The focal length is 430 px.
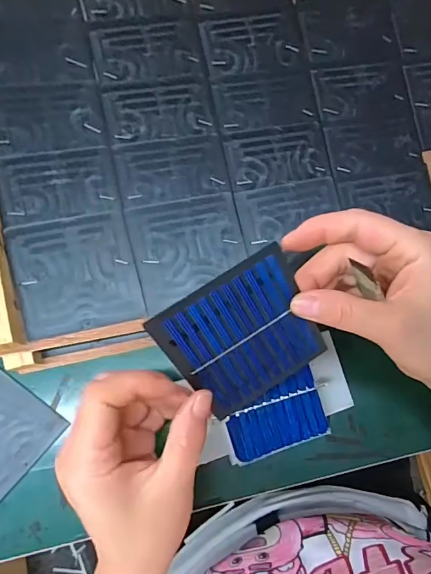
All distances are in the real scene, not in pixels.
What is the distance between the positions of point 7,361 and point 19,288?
50 millimetres

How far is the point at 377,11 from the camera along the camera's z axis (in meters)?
0.373

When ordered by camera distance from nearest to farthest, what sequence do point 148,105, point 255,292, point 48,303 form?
point 255,292, point 48,303, point 148,105

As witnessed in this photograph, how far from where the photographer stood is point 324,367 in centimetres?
32.7

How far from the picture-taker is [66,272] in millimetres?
326

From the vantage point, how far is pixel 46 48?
365 mm

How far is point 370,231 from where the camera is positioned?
0.227 meters

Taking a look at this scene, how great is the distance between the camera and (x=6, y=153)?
1.136ft

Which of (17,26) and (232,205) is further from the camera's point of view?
(17,26)

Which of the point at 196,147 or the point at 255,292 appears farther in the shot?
the point at 196,147

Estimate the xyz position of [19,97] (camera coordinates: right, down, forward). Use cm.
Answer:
(-13.1, -12.8, 35.4)

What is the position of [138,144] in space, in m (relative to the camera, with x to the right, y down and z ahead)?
(-0.050, -0.100, 0.347)

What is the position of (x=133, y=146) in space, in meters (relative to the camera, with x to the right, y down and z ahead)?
(-0.054, -0.099, 0.346)

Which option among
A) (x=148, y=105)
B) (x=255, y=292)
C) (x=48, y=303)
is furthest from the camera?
(x=148, y=105)

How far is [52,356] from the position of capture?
0.335 meters

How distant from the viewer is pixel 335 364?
32.8 centimetres

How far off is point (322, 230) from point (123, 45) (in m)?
0.231

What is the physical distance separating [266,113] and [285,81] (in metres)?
0.033

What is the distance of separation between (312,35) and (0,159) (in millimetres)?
255

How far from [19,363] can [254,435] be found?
17.1cm

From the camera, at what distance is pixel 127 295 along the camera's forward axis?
32.2cm

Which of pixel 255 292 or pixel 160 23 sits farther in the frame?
pixel 160 23

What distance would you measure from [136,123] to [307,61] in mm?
146
